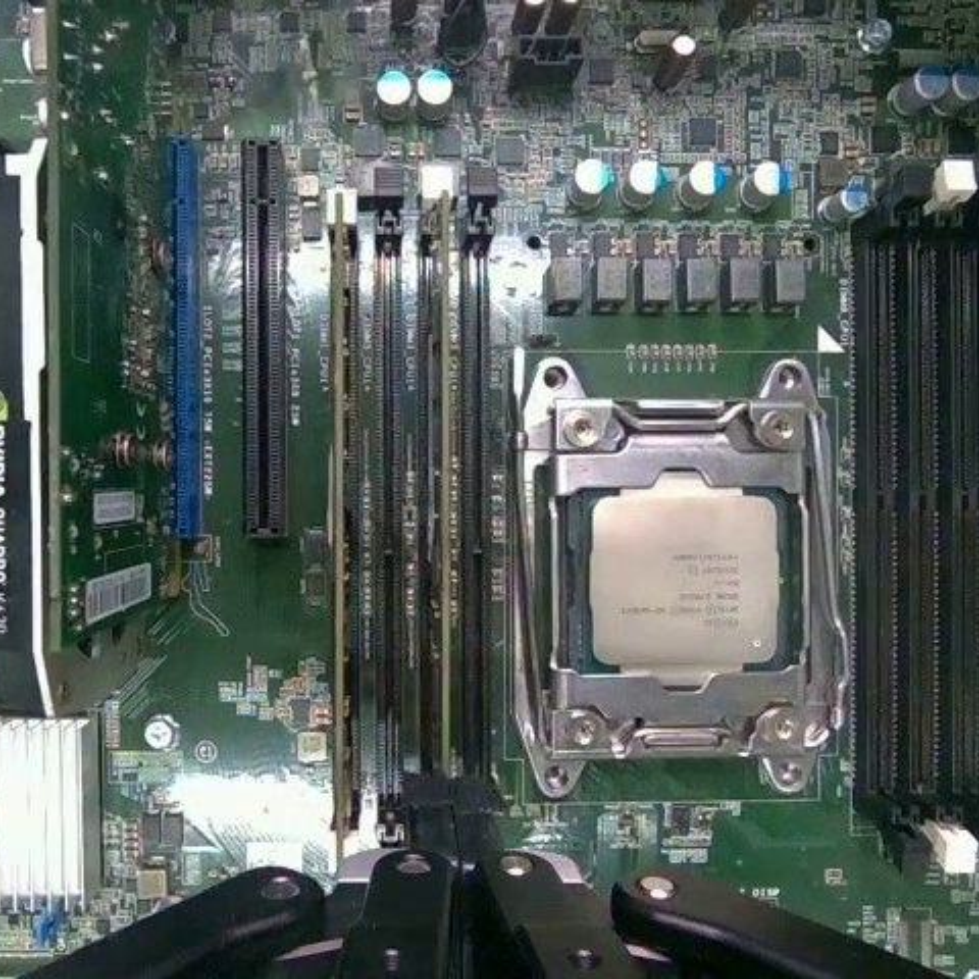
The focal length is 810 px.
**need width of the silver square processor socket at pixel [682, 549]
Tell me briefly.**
About 4.4 cm.

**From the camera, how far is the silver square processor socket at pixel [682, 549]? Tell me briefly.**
Depth: 18.4 cm.

